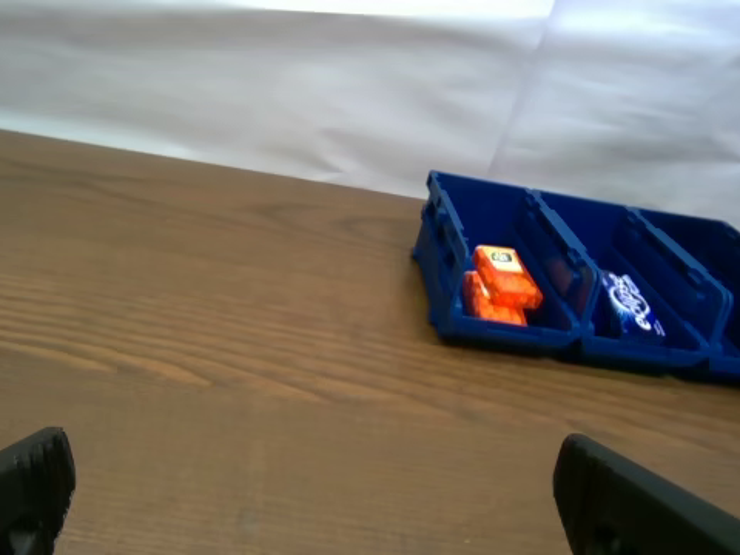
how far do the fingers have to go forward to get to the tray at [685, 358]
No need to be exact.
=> The tray at [685, 358] is 25 centimetres ahead.
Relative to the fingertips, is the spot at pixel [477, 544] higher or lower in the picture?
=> The spot at pixel [477, 544] is lower in the picture.
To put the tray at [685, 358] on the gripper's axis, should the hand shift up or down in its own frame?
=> Go down.
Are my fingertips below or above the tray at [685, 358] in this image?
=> The fingertips appear below the tray at [685, 358] in the image.
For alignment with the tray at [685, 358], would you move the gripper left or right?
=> That's right.
